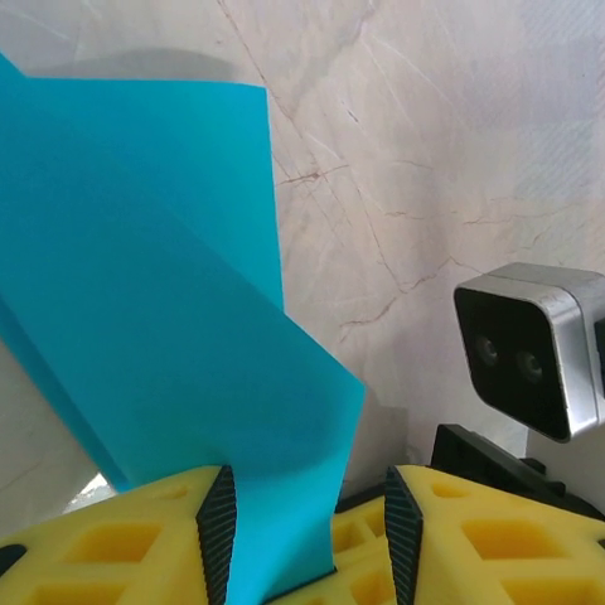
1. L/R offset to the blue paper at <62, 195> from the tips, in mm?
Left by 39 mm
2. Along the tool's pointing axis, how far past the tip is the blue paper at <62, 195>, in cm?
1.0 cm
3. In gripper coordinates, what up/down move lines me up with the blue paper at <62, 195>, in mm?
Up by 54 mm
